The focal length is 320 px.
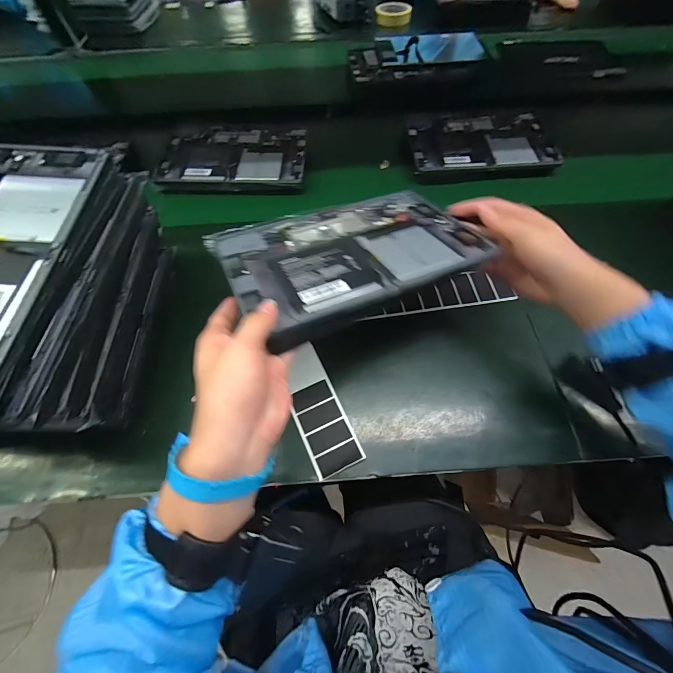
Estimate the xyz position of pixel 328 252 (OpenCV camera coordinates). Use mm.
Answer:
(-8, -87, 330)

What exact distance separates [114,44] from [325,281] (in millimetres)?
1065

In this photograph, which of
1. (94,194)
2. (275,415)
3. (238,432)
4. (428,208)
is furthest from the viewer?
(428,208)

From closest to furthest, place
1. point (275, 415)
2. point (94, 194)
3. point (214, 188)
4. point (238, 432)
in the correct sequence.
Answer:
point (238, 432), point (275, 415), point (94, 194), point (214, 188)

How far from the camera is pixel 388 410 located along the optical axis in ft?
1.273

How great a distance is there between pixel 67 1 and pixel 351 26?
68.6 cm

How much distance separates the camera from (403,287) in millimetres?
287

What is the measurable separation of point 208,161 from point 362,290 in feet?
1.495

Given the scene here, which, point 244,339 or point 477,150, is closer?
point 244,339

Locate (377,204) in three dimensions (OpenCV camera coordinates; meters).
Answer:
(0.050, -0.163, 0.399)

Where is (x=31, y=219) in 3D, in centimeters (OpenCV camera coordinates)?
(-25.8, -9.9, 27.2)

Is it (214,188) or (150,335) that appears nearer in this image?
(150,335)

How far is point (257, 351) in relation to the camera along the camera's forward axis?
229mm

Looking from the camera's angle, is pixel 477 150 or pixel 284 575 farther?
pixel 477 150

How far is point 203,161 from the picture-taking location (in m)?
0.559

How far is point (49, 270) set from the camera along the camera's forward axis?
0.252 m

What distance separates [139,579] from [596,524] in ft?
3.938

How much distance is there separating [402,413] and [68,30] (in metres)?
1.155

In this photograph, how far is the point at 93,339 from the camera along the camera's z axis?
11.47 inches

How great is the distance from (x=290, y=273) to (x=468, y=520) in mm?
427

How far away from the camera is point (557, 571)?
3.246 ft

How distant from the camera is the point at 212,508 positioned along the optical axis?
0.226m

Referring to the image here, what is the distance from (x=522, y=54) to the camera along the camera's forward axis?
0.740 metres
